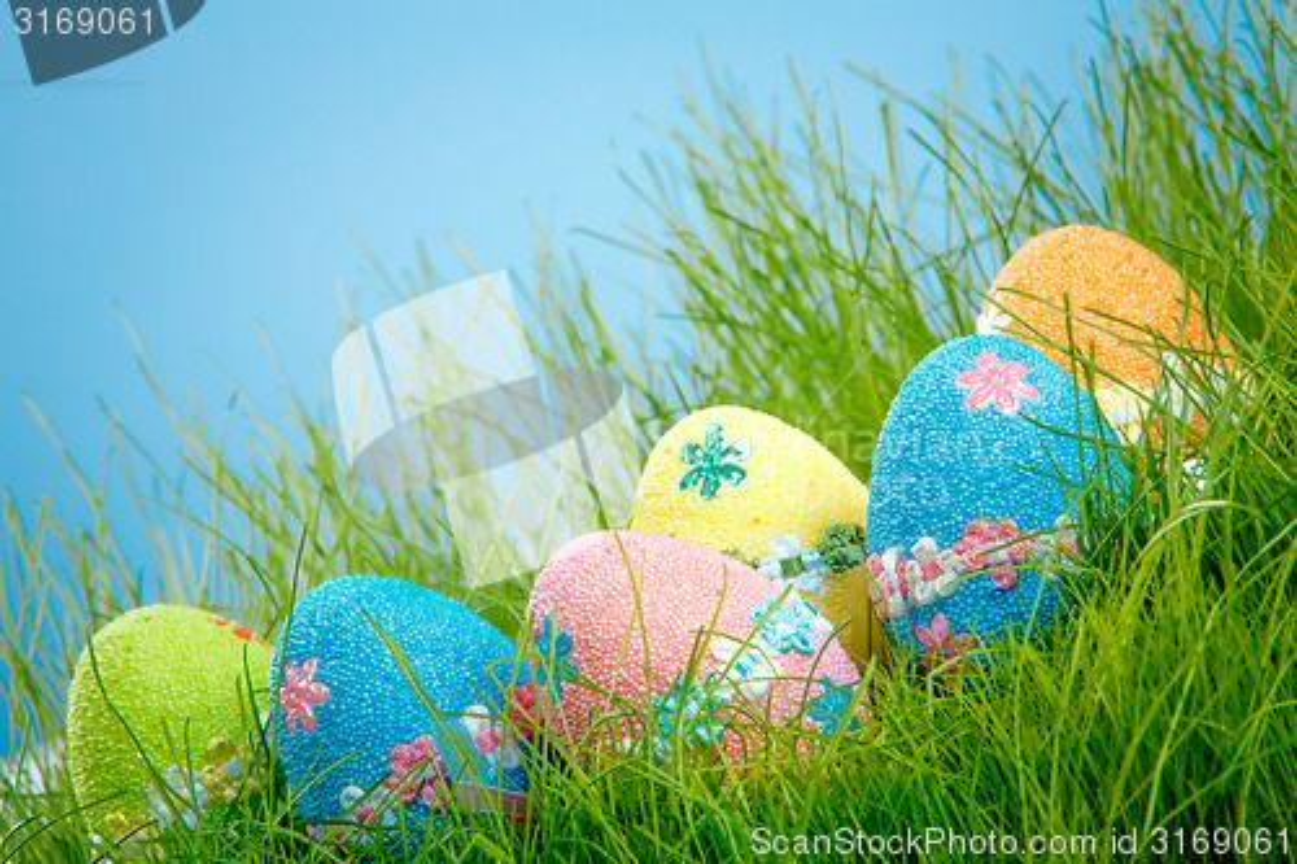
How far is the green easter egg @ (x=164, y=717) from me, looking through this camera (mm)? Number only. 326
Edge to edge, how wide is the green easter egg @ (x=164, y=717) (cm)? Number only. 4.3
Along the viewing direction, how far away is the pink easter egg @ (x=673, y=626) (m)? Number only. 0.299
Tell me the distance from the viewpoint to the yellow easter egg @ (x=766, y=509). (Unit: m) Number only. 0.331
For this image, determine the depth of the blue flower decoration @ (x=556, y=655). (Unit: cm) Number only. 30.1
